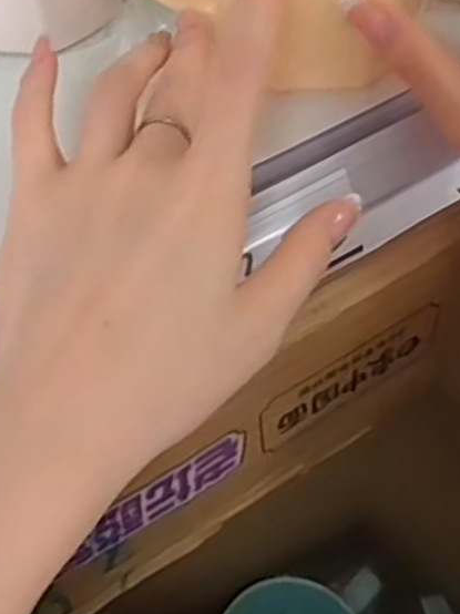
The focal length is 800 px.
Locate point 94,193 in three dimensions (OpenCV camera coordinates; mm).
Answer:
(-38, -32, 223)

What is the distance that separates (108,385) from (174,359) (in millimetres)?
19

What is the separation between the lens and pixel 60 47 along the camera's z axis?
0.32 metres

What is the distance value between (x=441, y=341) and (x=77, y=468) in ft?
0.72

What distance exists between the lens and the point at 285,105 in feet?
1.00

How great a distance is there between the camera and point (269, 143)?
299 mm

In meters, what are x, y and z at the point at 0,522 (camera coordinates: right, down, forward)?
(-0.052, 0.048, 0.187)

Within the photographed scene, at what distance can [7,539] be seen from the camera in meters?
0.19

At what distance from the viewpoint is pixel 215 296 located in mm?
216

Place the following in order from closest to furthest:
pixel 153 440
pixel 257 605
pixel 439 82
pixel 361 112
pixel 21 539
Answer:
1. pixel 21 539
2. pixel 153 440
3. pixel 439 82
4. pixel 361 112
5. pixel 257 605

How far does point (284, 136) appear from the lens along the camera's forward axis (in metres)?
0.30

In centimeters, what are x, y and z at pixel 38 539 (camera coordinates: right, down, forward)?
(-4.3, 5.2, 18.8)

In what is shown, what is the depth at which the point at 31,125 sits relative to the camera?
0.793ft

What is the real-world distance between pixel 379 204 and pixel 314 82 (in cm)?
6.8

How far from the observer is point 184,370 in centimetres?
21.1

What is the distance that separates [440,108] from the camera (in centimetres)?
26.7

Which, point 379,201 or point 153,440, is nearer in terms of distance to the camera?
point 153,440

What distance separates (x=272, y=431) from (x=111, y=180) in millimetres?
146

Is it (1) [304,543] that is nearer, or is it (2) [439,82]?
(2) [439,82]

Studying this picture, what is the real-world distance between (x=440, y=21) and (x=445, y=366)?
0.15m

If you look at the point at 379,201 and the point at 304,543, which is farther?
the point at 304,543

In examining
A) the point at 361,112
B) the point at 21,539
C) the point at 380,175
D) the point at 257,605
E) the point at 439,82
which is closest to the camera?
the point at 21,539
